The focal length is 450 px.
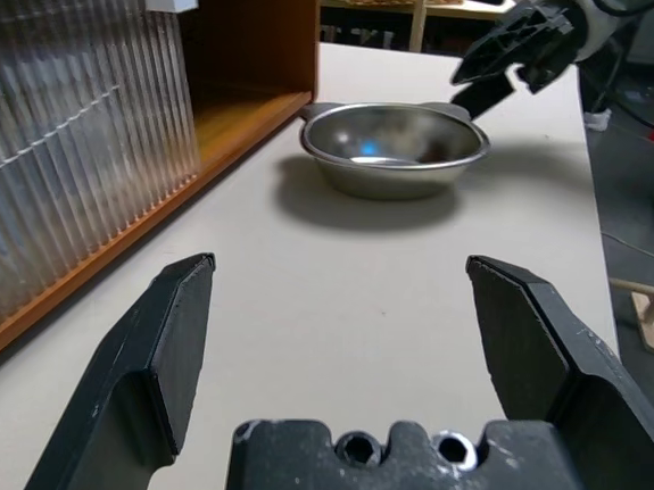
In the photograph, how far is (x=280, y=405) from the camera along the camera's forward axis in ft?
0.690

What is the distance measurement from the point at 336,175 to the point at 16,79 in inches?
8.35

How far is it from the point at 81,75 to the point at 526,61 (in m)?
0.327

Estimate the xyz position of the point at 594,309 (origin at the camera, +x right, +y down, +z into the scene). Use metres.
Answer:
(0.155, 0.038, 0.262)

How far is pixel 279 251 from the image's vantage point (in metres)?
0.304

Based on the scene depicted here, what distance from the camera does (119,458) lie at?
6.5 cm

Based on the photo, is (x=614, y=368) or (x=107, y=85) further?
(x=107, y=85)

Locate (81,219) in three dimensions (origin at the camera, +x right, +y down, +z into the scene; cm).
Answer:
(-14.1, -1.4, 25.1)

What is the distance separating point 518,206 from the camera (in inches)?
13.70

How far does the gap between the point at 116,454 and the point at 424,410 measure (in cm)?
16.9

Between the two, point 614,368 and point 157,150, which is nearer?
point 614,368

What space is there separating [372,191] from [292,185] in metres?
0.070

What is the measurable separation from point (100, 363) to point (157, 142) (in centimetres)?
25.3

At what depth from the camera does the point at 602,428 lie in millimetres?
70

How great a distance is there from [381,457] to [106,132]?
25.2cm

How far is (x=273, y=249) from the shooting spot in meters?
0.306

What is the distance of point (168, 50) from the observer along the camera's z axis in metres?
0.281

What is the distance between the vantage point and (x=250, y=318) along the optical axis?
0.254 metres

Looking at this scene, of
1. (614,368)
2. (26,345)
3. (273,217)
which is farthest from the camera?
(273,217)

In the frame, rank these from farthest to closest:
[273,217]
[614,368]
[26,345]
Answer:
1. [273,217]
2. [26,345]
3. [614,368]

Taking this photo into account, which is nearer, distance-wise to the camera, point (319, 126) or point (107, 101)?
point (107, 101)

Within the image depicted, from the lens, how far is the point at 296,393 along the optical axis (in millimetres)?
216

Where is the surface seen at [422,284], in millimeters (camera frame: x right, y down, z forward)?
(59, 25, 280)
